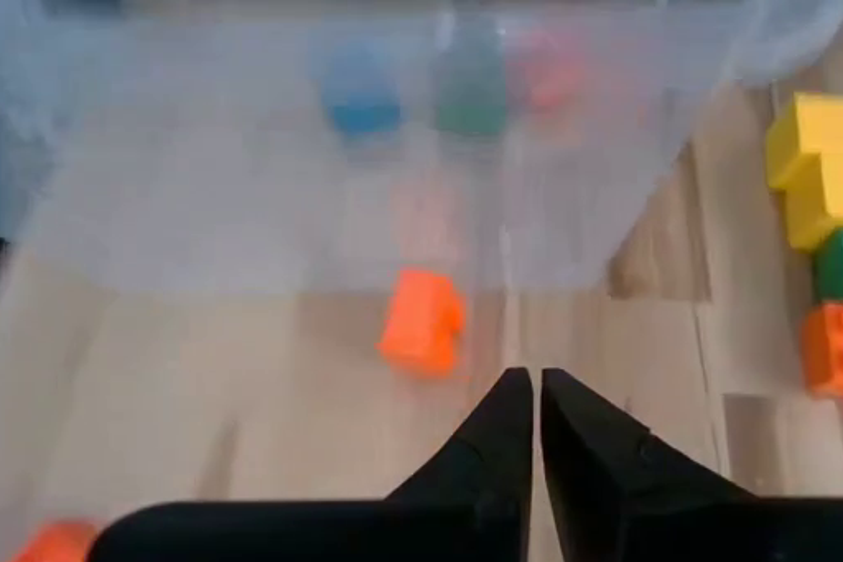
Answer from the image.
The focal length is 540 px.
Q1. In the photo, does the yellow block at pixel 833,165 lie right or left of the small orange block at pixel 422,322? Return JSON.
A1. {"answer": "right"}

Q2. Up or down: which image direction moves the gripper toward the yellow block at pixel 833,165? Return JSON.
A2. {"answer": "up"}

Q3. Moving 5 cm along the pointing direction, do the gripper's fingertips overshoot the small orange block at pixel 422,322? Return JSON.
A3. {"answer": false}

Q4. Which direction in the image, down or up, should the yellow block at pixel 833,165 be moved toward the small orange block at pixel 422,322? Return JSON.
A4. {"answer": "down"}

